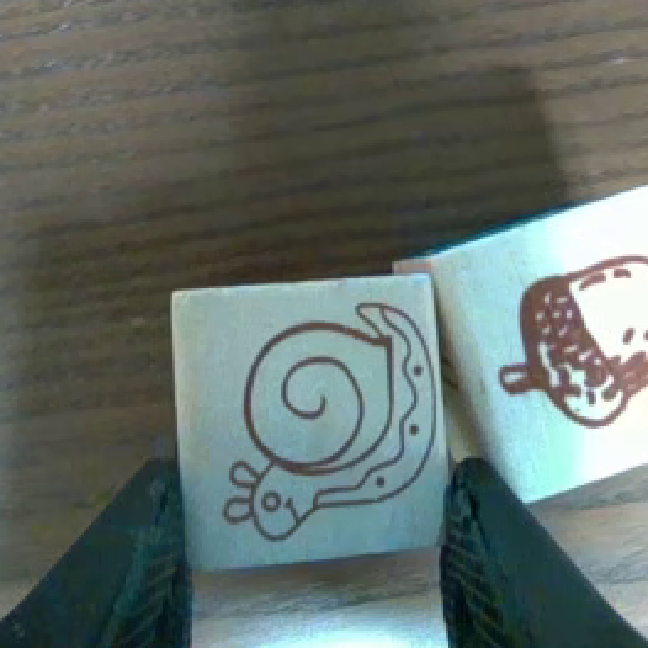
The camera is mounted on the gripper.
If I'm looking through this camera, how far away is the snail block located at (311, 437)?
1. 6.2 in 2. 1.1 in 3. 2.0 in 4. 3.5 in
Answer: 4. 3.5 in
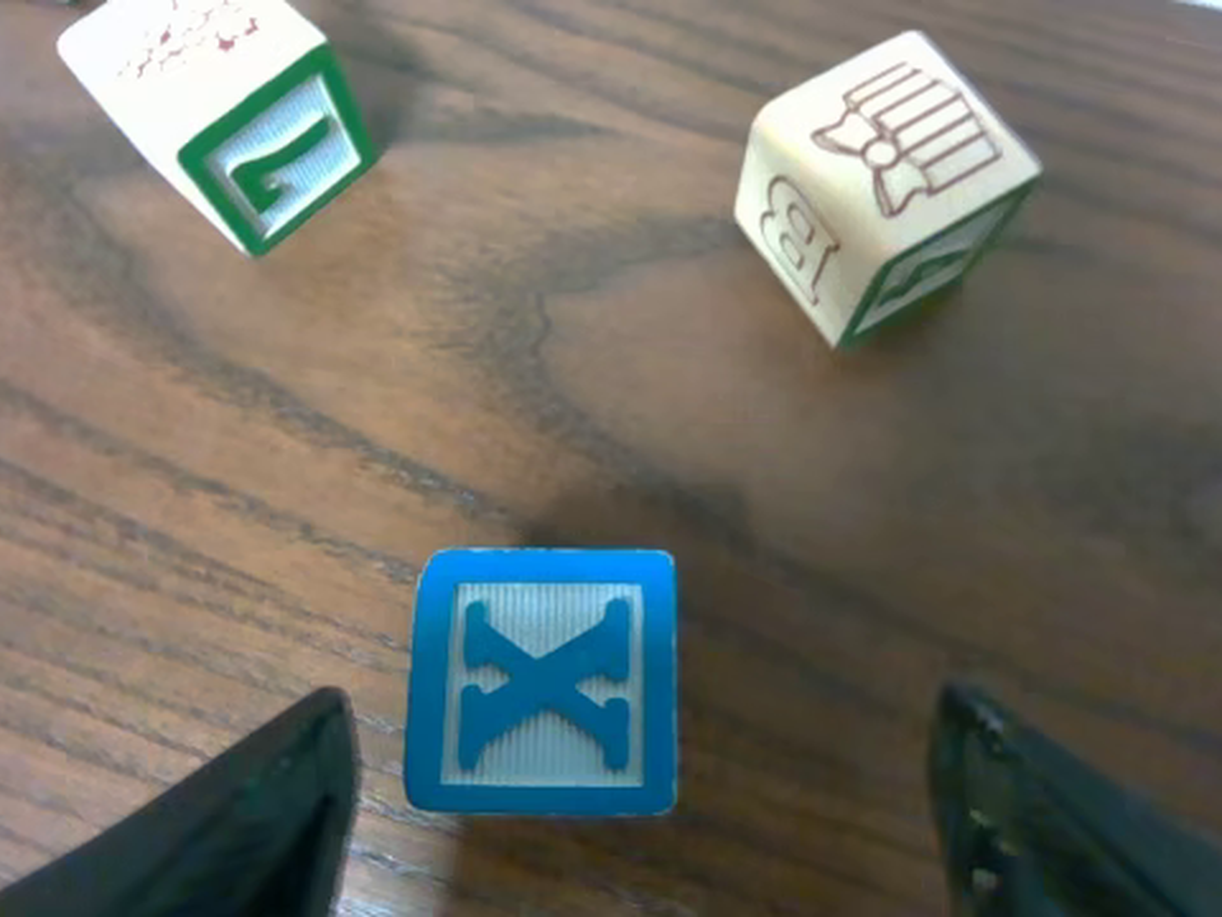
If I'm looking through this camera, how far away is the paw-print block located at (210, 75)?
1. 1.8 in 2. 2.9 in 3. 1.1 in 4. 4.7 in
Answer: 4. 4.7 in
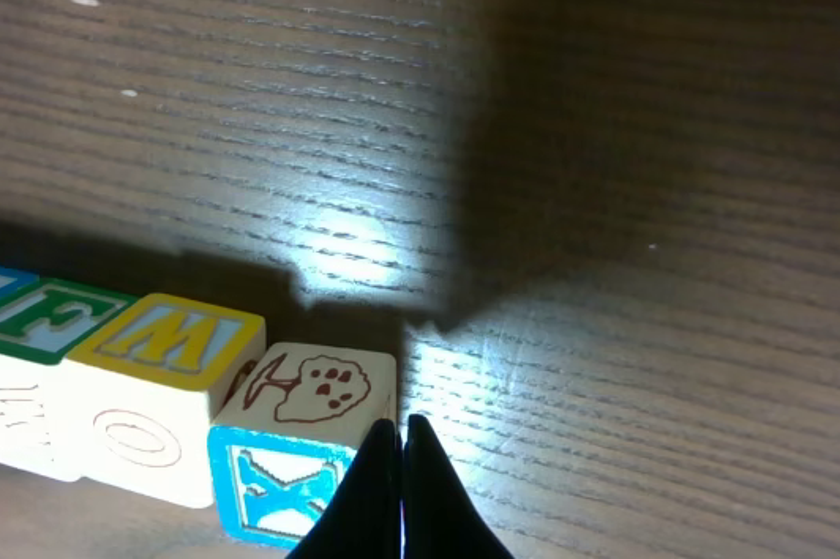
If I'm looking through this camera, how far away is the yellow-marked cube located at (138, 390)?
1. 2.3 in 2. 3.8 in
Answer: 2. 3.8 in
